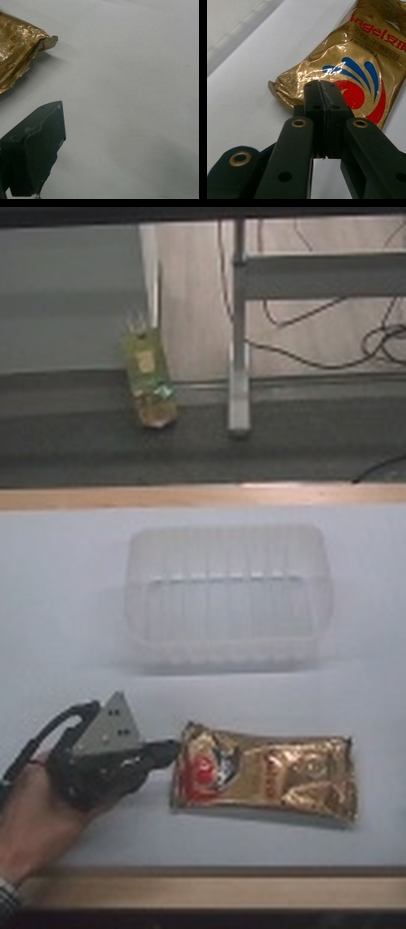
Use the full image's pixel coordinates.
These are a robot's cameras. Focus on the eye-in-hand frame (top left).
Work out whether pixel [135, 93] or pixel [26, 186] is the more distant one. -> pixel [135, 93]
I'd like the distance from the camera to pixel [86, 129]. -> approximately 0.145 metres
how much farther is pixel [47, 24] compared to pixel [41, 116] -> approximately 0.138 metres
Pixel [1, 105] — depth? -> approximately 0.169 metres
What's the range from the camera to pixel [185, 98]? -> approximately 0.146 metres
